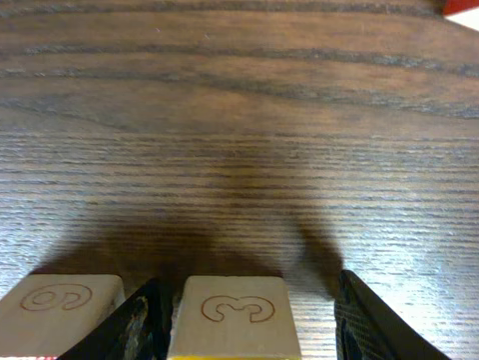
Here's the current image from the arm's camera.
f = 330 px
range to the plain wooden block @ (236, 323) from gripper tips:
0.6 inches
